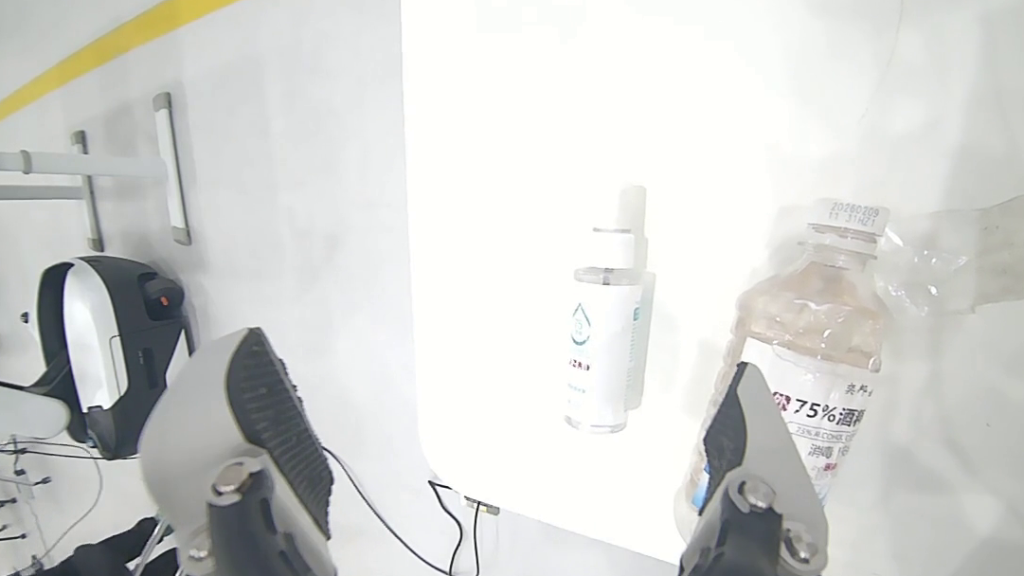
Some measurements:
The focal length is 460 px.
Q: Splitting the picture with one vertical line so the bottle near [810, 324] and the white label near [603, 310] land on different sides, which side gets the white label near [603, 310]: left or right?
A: left
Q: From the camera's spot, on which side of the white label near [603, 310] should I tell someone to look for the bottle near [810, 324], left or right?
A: right
